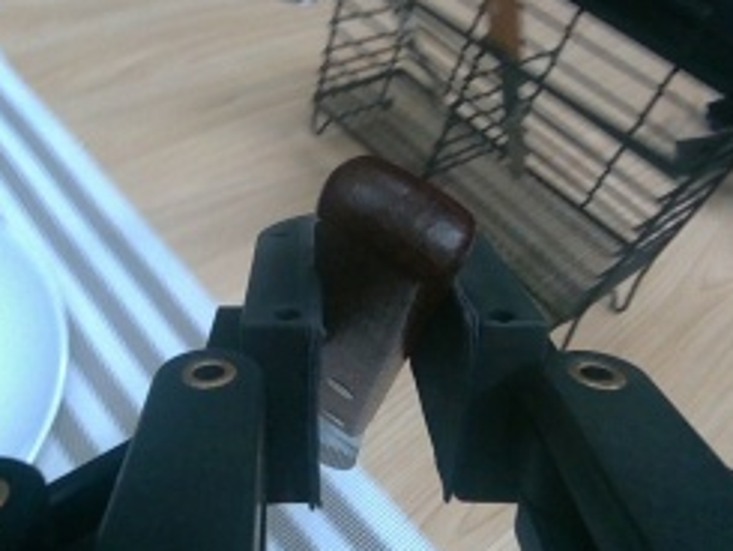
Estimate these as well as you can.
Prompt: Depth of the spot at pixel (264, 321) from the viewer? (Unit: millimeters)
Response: The spot at pixel (264, 321) sits 77 mm from the camera.

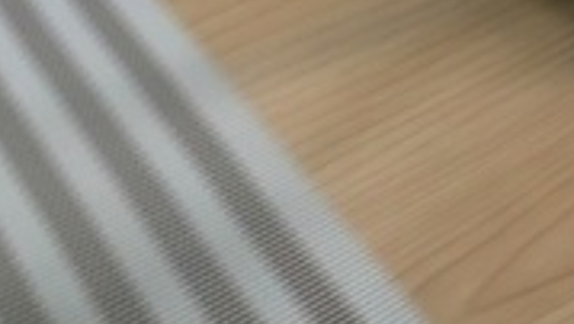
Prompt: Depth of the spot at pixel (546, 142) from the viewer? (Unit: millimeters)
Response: The spot at pixel (546, 142) sits 232 mm from the camera.

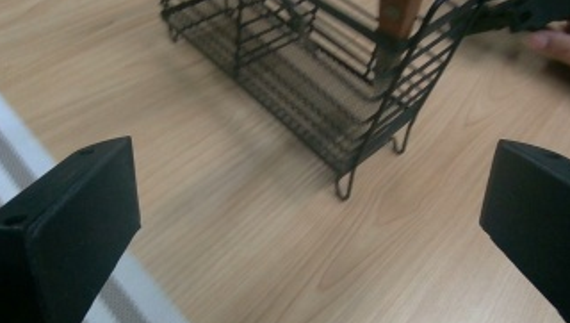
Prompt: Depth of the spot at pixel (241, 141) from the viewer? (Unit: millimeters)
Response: The spot at pixel (241, 141) sits 279 mm from the camera.

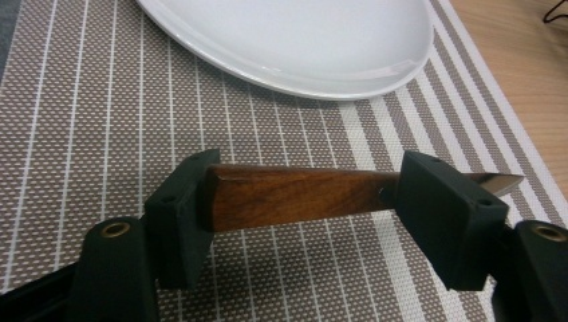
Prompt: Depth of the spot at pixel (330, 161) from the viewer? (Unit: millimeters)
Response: The spot at pixel (330, 161) sits 148 mm from the camera.

